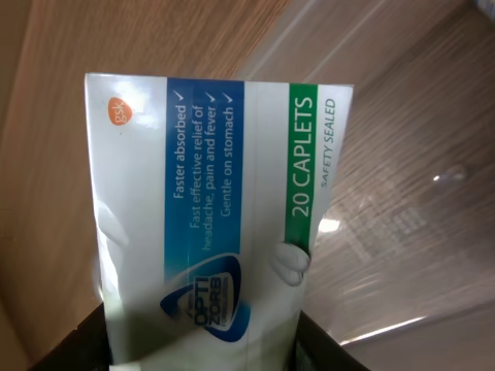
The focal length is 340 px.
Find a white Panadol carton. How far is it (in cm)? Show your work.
Position in the image: (215, 150)
Edge pixels: (97, 221), (316, 231)
Size in the image = sqrt((316 - 97)^2 + (231 - 221)^2) = 219 px
True size: about 4.4 cm
Depth = focal length * true size / size in the image = 340 * 4.4 / 219 = 6.8 cm
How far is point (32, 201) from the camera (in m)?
0.48
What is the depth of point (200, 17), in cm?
23.0
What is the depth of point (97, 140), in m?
0.07
